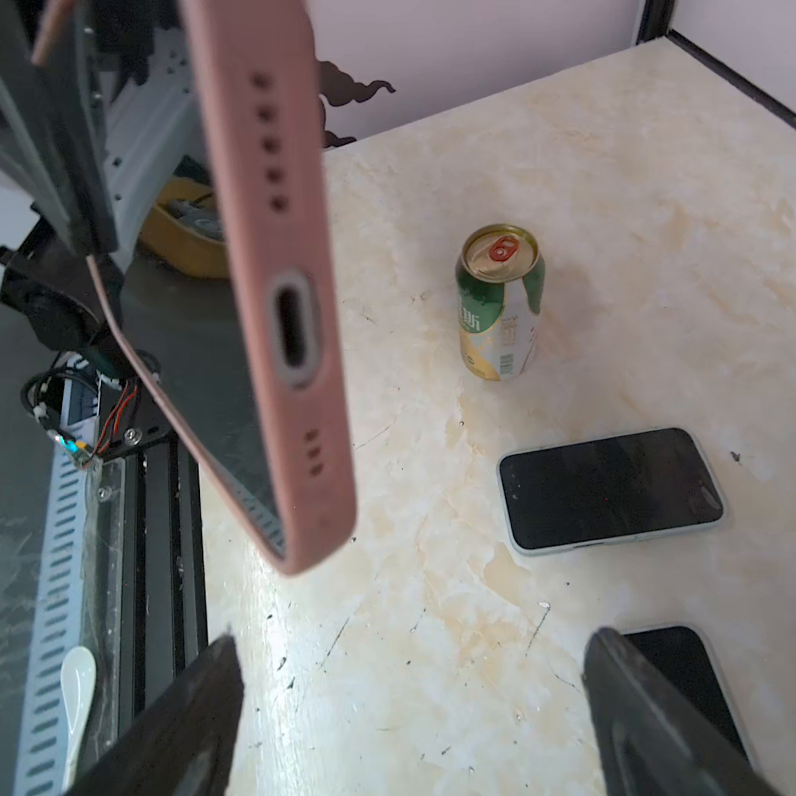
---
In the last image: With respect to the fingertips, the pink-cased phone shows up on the left side of the frame.
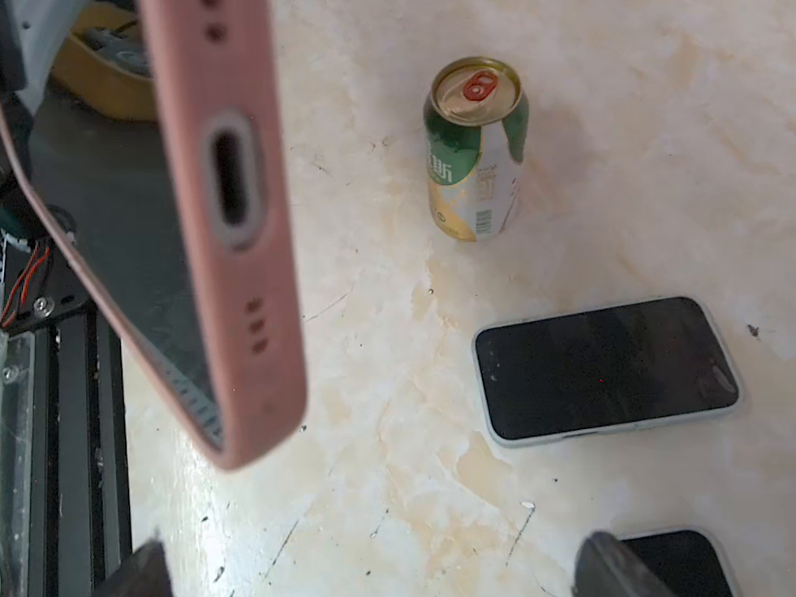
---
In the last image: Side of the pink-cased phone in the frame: left.
